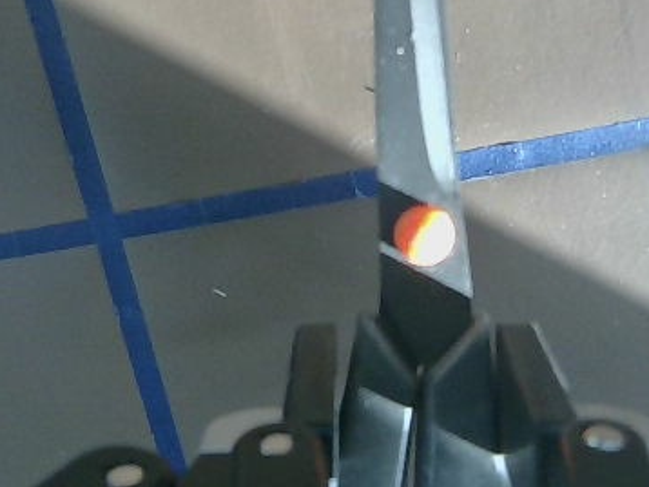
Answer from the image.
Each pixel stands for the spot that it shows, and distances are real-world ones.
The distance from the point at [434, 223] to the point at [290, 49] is 15.2 cm.
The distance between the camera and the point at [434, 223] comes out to 14.3 cm.
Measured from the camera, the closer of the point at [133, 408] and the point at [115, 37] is the point at [115, 37].
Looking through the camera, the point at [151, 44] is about 28.5 cm away.
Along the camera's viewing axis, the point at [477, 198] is 28.9 cm out.
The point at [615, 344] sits 30.2 cm from the camera.
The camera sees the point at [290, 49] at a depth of 28.0 cm.
